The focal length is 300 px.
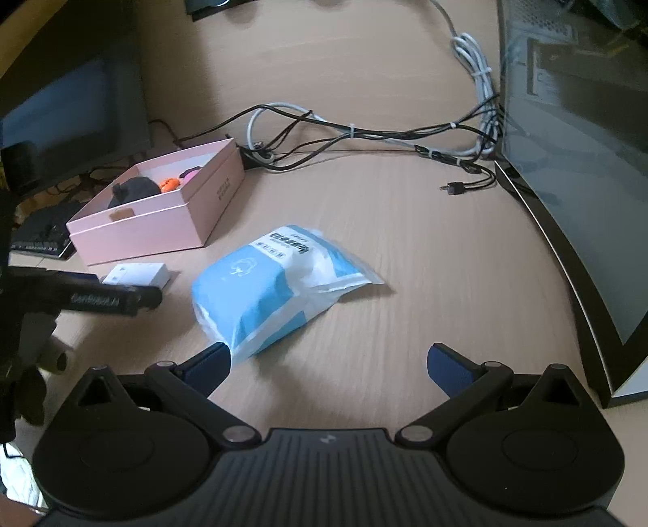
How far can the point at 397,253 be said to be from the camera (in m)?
0.25

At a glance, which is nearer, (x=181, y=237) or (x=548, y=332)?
(x=548, y=332)

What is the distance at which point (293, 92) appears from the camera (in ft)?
1.40

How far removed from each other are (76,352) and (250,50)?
0.49 m

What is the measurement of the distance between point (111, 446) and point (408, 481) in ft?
0.19

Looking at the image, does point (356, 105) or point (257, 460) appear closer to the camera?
point (257, 460)

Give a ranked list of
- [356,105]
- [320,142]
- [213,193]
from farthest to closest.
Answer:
[320,142] > [356,105] > [213,193]

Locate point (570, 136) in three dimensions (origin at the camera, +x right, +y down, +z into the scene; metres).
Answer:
(0.194, -0.113, 0.166)

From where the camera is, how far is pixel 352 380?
0.546 feet

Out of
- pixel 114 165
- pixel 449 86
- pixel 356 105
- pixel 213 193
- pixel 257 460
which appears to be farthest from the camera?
pixel 114 165

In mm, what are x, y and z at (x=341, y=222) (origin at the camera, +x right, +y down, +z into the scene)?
(12, -54, 300)

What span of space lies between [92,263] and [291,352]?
31.7 cm

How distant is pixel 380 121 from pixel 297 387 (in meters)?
0.42

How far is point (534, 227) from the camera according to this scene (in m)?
0.26

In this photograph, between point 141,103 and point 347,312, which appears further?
point 141,103

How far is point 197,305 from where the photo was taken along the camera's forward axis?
0.18 meters

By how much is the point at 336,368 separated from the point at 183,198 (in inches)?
8.32

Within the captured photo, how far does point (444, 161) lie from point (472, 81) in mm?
144

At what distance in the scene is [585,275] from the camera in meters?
0.15

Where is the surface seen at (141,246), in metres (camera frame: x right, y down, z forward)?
(-0.211, -0.033, 0.291)

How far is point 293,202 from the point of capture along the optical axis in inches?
13.66

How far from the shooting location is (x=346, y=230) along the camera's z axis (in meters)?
0.29

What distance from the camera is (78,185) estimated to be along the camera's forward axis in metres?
0.54
